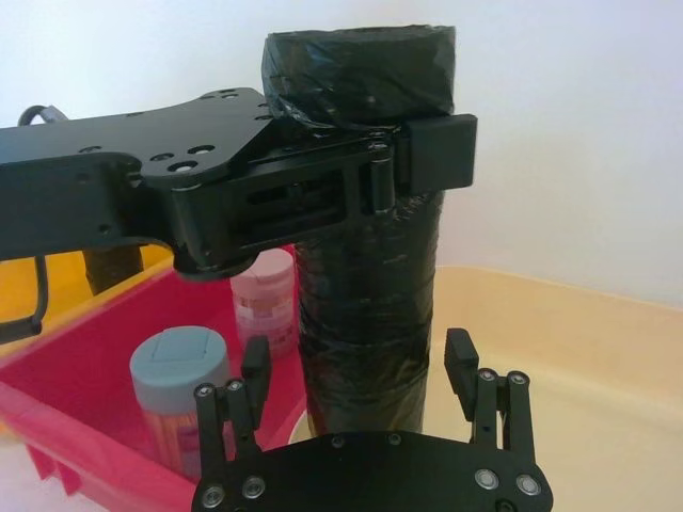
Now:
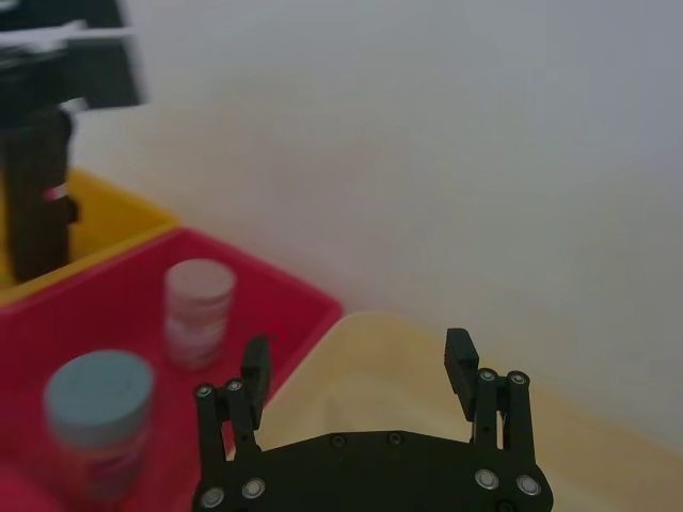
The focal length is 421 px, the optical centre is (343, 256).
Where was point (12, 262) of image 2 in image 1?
[94, 292]
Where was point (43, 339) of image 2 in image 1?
[126, 344]
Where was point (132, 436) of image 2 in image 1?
hidden
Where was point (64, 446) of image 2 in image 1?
[151, 417]
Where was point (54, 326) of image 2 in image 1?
[134, 331]
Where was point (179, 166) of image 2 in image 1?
hidden
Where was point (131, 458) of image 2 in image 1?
hidden
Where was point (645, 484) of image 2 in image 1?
out of view
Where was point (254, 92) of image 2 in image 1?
hidden
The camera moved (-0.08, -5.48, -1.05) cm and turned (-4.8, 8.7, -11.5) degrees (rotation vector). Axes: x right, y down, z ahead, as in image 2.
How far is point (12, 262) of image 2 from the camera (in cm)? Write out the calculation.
In image 1: (94, 292)
Lens distortion: small
With the camera's turn undone = (94, 292) rotated by (4.8, -8.7, 11.5) degrees = (-1, 196)
Disparity in y = 196 - 262 = -66 px
Pixels from centre = 196 - 256 = -60 px
Depth = (focal length × move down - pixels from centre × move ahead) / disparity = (421 × (-5.48) - (-60) × (-1.05)) / (-66) = (-2307.08 - 63) / (-66) = -2370.08 / (-66) = 35.9 cm
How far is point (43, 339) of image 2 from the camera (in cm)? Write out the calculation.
In image 1: (126, 344)
Lens distortion: small
With the camera's turn undone = (126, 344) rotated by (4.8, -8.7, 11.5) degrees = (29, 259)
Disparity in y = 259 - 339 = -80 px
Pixels from centre = 259 - 256 = 3 px
Depth = (focal length × move down - pixels from centre × move ahead) / disparity = (421 × (-5.48) - 3 × (-1.05)) / (-80) = (-2307.08 - (-3.15)) / (-80) = -2303.93 / (-80) = 28.8 cm
